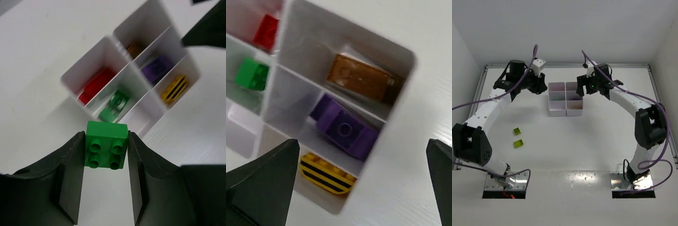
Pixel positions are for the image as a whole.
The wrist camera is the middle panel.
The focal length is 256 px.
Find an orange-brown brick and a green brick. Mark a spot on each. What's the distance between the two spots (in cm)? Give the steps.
Orange-brown brick: pixel (359, 76), depth ≈ 26.7 cm
Green brick: pixel (251, 73), depth ≈ 27.7 cm
Gap in the image plane ≈ 11.8 cm
Depth gap = 27.7 − 26.7 = 1.0 cm
Distance = √(gap in the image plane² + depth gap²) = √(11.8² + 1.0²) = 11.8 cm
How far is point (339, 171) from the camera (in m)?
0.26
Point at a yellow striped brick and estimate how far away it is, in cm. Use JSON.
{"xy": [325, 172], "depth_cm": 26.0}
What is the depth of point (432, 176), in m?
0.14
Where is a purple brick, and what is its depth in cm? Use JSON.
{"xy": [345, 127], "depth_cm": 24.6}
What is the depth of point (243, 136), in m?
0.28
